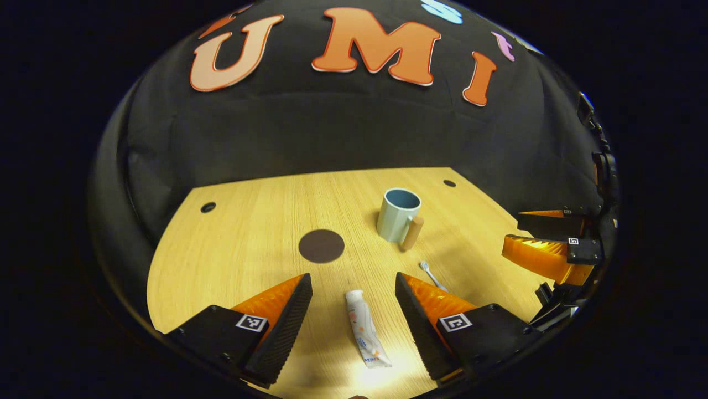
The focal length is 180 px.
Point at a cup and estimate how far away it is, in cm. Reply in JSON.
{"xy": [399, 223], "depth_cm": 31.7}
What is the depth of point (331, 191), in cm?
49.8
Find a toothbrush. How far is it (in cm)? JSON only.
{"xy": [423, 264], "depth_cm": 30.2}
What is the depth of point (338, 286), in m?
0.265
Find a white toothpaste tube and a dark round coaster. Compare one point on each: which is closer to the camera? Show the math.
White toothpaste tube: pixel (362, 334), depth ≈ 18.0 cm
Dark round coaster: pixel (321, 245), depth ≈ 33.4 cm
Comparison: 18.0 < 33.4
Closer to the camera: white toothpaste tube
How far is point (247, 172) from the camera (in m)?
0.522
